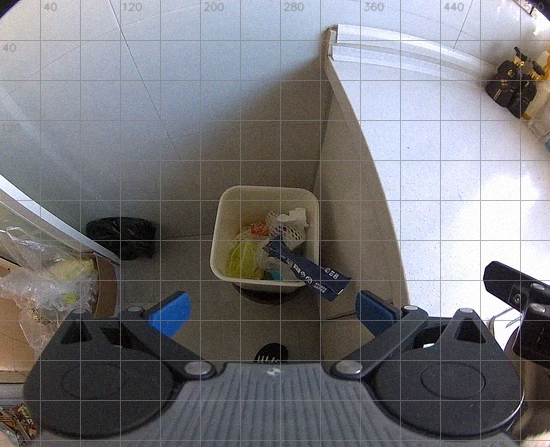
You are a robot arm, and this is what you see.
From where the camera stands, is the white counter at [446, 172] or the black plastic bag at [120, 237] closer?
the white counter

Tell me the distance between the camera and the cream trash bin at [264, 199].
596 millimeters

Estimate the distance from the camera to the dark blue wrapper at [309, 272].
464 millimeters

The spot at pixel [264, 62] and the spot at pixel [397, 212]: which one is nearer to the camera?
the spot at pixel [397, 212]

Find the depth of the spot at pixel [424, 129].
285 millimeters

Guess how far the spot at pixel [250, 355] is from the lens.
823 millimeters

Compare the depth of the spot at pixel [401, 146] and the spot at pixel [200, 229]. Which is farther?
the spot at pixel [200, 229]

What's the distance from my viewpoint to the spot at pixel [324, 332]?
748 millimeters

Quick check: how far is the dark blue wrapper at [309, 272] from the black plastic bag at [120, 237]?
731 millimeters

